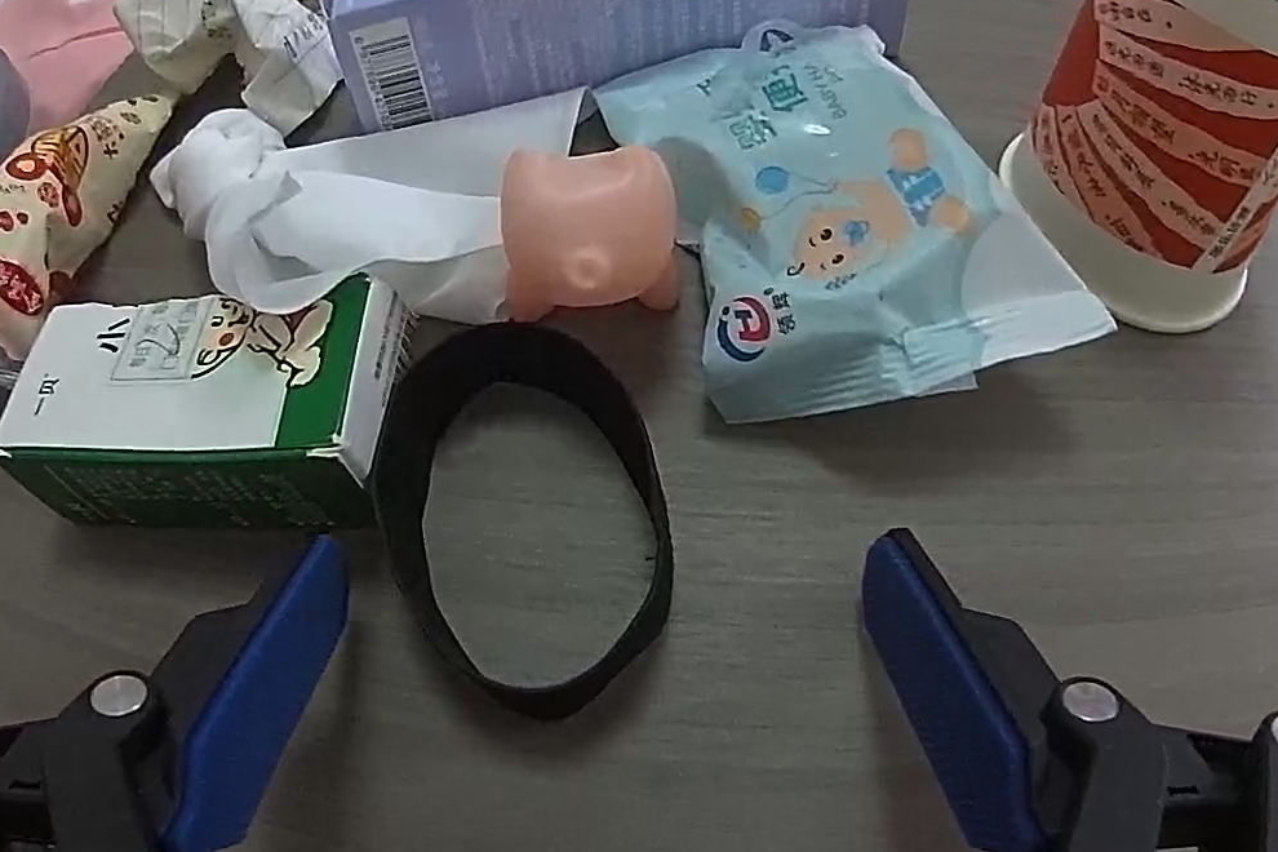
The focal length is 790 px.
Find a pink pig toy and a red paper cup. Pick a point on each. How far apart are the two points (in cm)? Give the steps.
Pink pig toy: at (582, 225), depth ≈ 12.6 cm
Red paper cup: at (1157, 154), depth ≈ 12.4 cm
Gap in the image plane ≈ 11.1 cm
Depth gap = 12.6 − 12.4 = 0.2 cm
Distance = √(gap in the image plane² + depth gap²) = √(11.1² + 0.2²) = 11.1 cm
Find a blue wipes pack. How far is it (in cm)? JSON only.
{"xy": [869, 265], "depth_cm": 13.0}
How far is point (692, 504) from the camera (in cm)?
13.4
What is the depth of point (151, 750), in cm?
6.4
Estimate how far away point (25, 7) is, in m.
0.507
